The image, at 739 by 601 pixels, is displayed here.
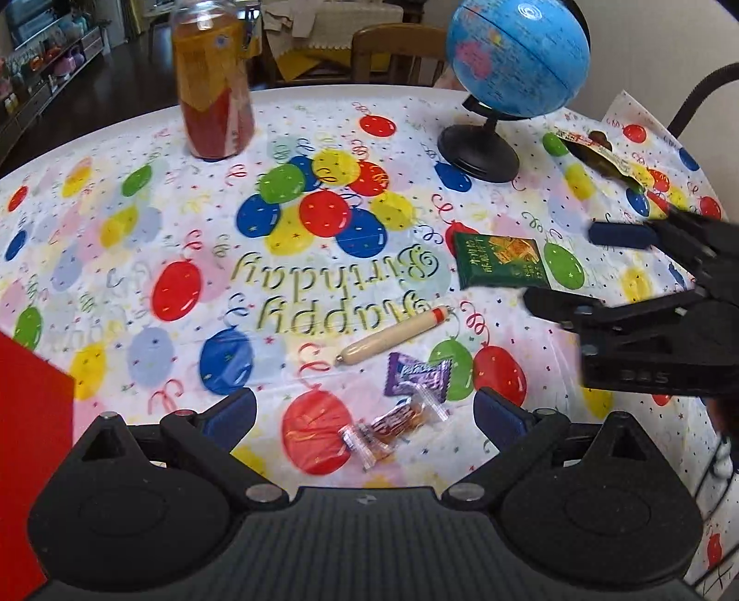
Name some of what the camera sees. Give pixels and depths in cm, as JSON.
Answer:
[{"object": "balloon-print tablecloth", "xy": [139, 259], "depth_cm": 23.8}, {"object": "dark snack bag", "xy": [601, 157], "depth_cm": 36.2}, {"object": "blue globe", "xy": [520, 56], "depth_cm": 19.3}, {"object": "wooden chair", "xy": [397, 51], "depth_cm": 57.7}, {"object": "green cracker packet", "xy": [501, 261], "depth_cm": 25.8}, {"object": "tan sausage stick", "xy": [393, 335], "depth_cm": 22.5}]

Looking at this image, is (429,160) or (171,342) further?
(429,160)

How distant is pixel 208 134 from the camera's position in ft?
0.89

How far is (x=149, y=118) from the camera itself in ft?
1.12

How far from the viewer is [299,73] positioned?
59.47 inches

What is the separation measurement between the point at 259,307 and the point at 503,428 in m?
0.18

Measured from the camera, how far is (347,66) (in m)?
1.52

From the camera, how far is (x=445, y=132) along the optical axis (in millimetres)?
347

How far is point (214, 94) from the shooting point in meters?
0.24

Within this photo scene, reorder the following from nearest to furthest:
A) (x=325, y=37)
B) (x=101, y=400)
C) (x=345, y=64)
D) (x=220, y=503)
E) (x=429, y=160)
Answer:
1. (x=220, y=503)
2. (x=101, y=400)
3. (x=429, y=160)
4. (x=325, y=37)
5. (x=345, y=64)

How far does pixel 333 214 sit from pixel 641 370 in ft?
0.80

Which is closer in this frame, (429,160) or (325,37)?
(429,160)

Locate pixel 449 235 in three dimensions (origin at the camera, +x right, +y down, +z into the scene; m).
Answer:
(0.070, -0.062, 0.281)

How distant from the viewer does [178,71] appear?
0.714 feet

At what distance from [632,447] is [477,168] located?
315 mm

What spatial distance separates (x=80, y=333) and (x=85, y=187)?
0.19 m

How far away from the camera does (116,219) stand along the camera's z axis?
0.26 metres

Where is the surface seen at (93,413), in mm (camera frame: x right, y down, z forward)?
(-189, 73, 177)
